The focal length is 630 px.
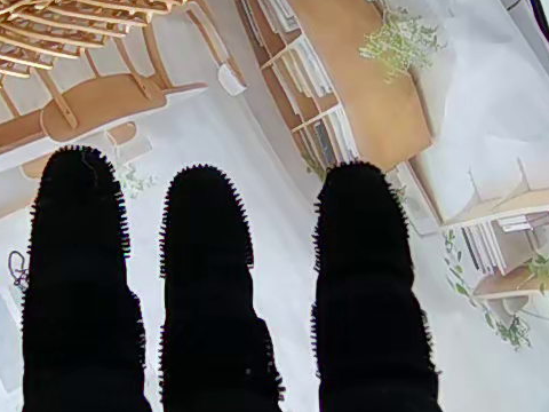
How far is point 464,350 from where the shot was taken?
109.0 cm

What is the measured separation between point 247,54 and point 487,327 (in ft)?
2.06

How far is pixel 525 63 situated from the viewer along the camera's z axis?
118.9 cm

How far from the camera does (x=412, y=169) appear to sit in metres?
1.11

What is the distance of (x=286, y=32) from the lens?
1.01 meters

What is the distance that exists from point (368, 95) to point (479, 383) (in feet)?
1.68

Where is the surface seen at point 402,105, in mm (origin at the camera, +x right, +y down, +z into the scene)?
(219, -175, 1092)

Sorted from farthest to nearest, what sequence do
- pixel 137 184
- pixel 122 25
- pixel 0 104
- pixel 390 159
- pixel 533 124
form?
pixel 533 124, pixel 390 159, pixel 137 184, pixel 0 104, pixel 122 25

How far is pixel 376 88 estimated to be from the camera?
1.07 meters

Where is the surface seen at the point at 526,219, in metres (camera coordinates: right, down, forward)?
(0.480, 0.022, 1.241)

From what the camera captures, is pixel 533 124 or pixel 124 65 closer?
pixel 124 65

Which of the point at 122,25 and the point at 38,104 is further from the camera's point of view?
the point at 38,104

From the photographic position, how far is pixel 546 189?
122.0 centimetres

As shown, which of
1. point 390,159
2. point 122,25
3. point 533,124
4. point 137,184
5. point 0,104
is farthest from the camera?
point 533,124

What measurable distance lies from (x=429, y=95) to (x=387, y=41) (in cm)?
12.2

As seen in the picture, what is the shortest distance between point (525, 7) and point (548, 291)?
0.54m

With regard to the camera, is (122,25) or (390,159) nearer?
(122,25)

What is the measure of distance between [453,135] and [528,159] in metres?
0.17

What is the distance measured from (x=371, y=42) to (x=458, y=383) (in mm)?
583

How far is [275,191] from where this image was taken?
2.937 feet

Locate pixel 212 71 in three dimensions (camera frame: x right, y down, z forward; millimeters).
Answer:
(-91, -196, 892)

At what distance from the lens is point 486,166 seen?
1160 millimetres

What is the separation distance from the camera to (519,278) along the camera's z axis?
3.932 ft
